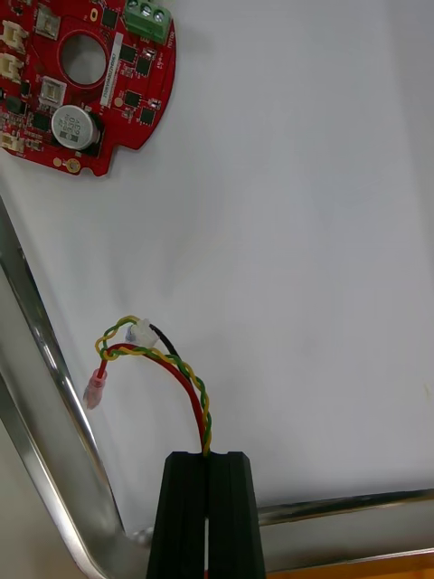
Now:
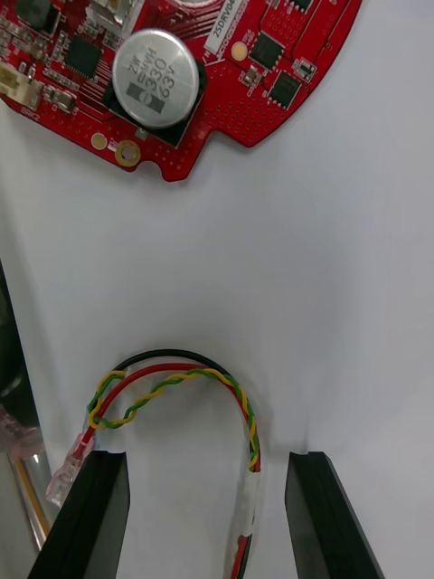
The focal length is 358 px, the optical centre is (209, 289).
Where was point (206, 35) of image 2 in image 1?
[100, 98]
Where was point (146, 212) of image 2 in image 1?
[92, 196]
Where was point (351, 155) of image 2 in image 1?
[192, 142]
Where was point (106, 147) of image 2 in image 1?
[61, 164]
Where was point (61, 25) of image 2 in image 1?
[28, 109]
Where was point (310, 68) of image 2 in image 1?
[157, 102]
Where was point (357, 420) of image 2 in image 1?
[240, 299]
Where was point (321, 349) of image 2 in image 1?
[206, 258]
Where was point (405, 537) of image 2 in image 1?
[292, 375]
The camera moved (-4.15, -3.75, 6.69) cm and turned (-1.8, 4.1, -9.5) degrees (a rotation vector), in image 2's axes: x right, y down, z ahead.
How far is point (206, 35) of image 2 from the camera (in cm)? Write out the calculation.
Same point in image 1: (100, 98)
Lens distortion: small
Without the rotation = (100, 98) rotated by (1.8, -4.1, 9.5) degrees = (105, 61)
Parallax in x = 105 - 206 = -101 px
Pixels from centre = 105 - 209 = -104 px
Depth = (focal length * move right - pixels from centre * move ahead) / parallax = (358 * (-4.15) - (-104) * 6.69) / (-101) = (-1485.7 - (-695.76)) / (-101) = -789.94 / (-101) = 7.8 cm
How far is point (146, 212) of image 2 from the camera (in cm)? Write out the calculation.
Same point in image 1: (92, 196)
Lens distortion: small
Without the rotation = (92, 196) rotated by (1.8, -4.1, 9.5) degrees = (80, 161)
Parallax in x = 80 - 146 = -66 px
Pixels from centre = 80 - 209 = -129 px
Depth = (focal length * move right - pixels from centre * move ahead) / parallax = (358 * (-4.15) - (-129) * 6.69) / (-66) = (-1485.7 - (-863.01)) / (-66) = -622.69 / (-66) = 9.4 cm
